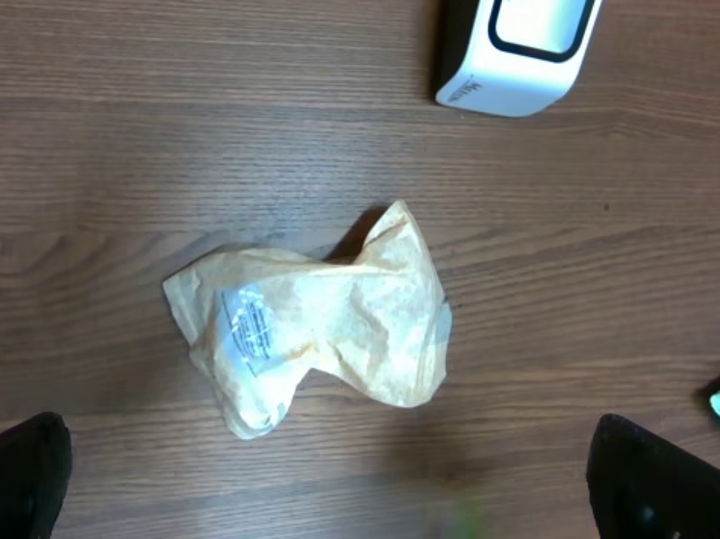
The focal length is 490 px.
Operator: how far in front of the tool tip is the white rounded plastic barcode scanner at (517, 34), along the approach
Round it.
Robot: About 29cm
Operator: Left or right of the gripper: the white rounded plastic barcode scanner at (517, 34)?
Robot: Right
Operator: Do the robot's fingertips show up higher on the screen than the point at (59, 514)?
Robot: Yes
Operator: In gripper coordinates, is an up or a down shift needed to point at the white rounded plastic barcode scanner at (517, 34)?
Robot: Up
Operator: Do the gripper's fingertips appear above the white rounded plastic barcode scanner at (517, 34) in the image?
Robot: No
